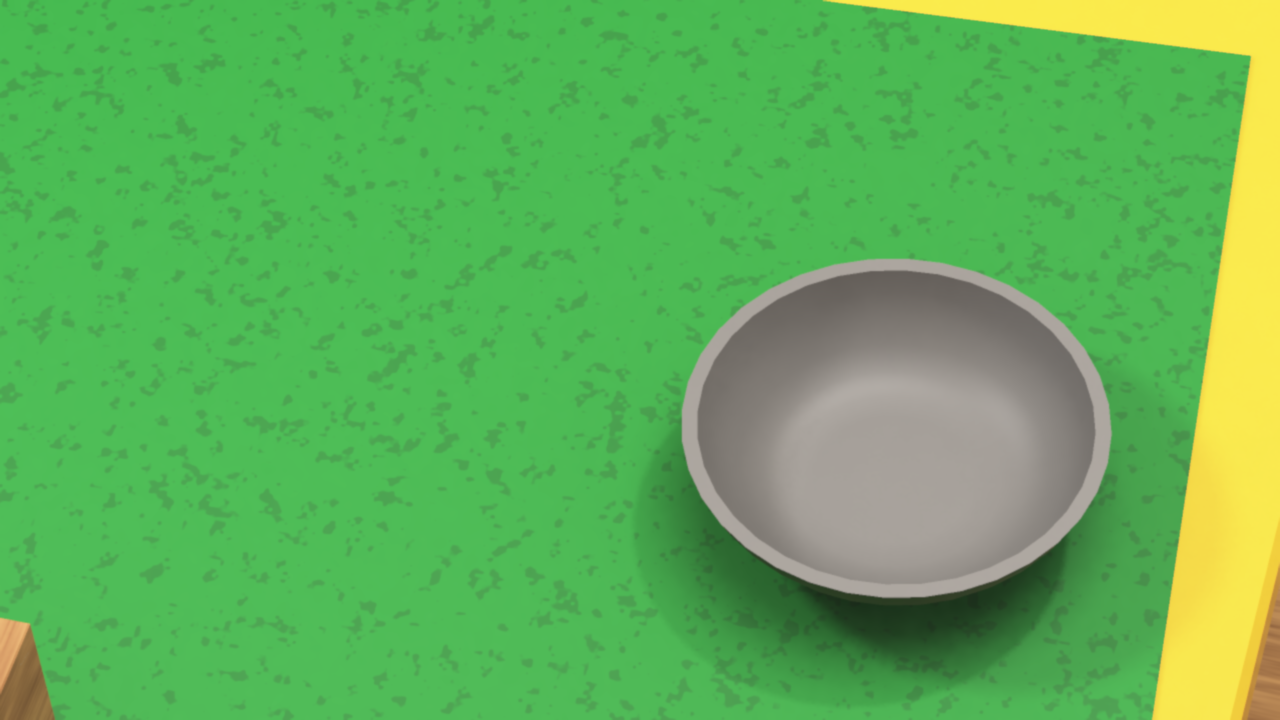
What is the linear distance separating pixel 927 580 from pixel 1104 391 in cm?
5.0

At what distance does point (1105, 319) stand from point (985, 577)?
0.286 ft

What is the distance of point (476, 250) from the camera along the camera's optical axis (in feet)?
2.64

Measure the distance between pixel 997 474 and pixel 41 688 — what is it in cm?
18.8

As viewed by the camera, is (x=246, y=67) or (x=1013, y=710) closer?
(x=1013, y=710)

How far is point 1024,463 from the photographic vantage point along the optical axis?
75.8cm

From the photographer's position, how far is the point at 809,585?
28.53 inches

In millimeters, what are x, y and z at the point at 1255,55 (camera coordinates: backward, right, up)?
(-832, 131, 65)

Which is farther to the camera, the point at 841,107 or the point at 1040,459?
the point at 841,107

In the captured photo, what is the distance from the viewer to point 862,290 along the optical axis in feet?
2.53

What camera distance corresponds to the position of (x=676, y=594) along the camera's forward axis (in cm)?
74.8

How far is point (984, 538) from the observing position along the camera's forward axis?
2.456 ft

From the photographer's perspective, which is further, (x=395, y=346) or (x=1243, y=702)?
(x=395, y=346)

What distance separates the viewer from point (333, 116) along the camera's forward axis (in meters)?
0.83

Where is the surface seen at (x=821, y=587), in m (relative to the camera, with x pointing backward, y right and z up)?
(-0.723, 0.034, -0.042)

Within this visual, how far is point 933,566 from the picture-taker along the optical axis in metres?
0.74

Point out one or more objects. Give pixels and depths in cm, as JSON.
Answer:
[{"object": "bowl", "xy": [896, 430], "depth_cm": 76.6}]

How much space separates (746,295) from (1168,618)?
11.3 centimetres
